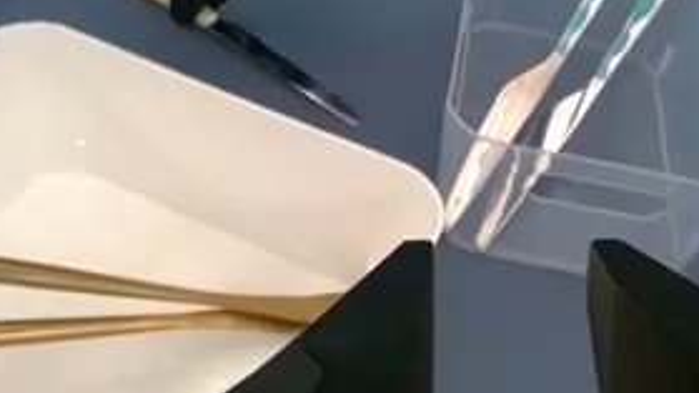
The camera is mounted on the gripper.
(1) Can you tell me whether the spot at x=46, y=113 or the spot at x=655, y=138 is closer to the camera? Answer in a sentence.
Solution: The spot at x=46, y=113 is in front.
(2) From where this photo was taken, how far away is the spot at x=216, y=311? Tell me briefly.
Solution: Somewhere near 32.1 centimetres.
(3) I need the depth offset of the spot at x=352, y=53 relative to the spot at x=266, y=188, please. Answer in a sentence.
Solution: The gap is 12.4 centimetres.
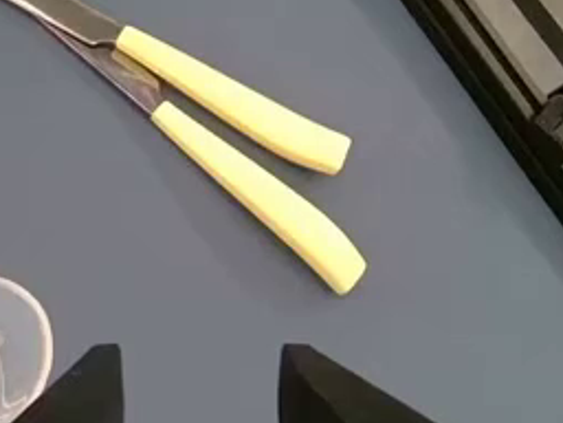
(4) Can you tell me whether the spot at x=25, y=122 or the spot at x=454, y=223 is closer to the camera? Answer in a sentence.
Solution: The spot at x=25, y=122 is in front.
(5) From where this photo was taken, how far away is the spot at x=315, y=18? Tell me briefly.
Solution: Somewhere near 36.2 centimetres.
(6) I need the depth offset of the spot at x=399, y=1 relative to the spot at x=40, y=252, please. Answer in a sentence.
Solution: The gap is 12.5 centimetres.
